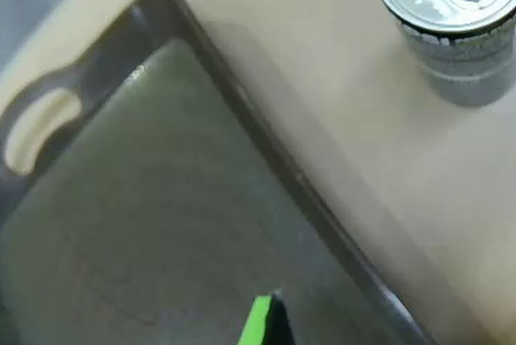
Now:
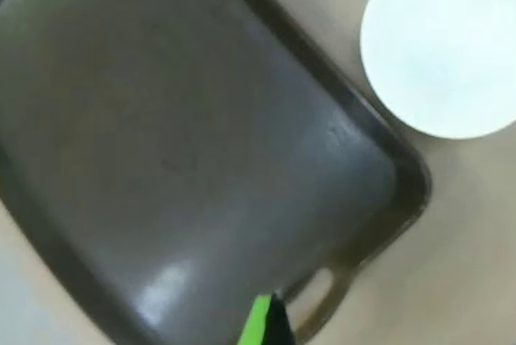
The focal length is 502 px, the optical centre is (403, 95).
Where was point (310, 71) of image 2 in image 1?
out of view
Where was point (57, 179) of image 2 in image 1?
out of view
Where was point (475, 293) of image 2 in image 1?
out of view
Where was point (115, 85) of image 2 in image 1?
out of view
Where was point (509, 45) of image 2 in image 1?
out of view
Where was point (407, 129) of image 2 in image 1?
out of view
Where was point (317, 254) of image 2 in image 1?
out of view
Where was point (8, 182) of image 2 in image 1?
out of view
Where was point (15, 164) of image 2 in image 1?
out of view
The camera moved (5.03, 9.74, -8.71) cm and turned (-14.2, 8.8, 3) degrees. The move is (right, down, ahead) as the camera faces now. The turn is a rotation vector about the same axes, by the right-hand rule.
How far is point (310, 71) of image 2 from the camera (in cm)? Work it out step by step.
Same point in image 1: out of view, so can't triangulate
Estimated depth ≈ 33.1 cm
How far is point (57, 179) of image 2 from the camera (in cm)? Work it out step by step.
Same point in image 1: out of view, so can't triangulate
Estimated depth ≈ 33.6 cm
